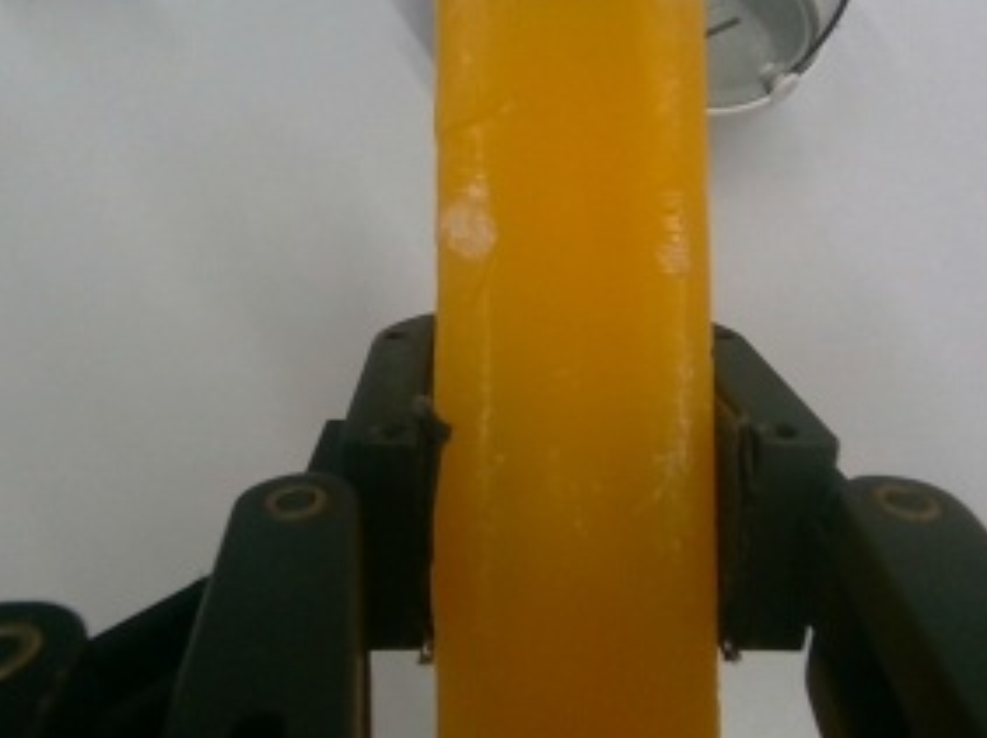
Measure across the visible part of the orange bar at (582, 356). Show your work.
Physical size ≈ 3.0 cm
Edge pixels: (435, 356), (708, 356)
Size in pixels = 708 - 435 = 273 px
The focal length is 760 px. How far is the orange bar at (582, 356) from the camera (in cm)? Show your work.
Distance from the camera = focal length × physical size / size in pixels = 760 × 3.0 / 273 = 8.4 cm
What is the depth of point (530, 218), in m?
0.09
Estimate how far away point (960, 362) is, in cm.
23.9
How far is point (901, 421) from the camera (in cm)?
23.3
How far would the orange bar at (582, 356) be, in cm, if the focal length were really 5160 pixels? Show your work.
Distance from the camera = focal length × physical size / size in pixels = 5160 × 3.0 / 273 = 56.7 cm
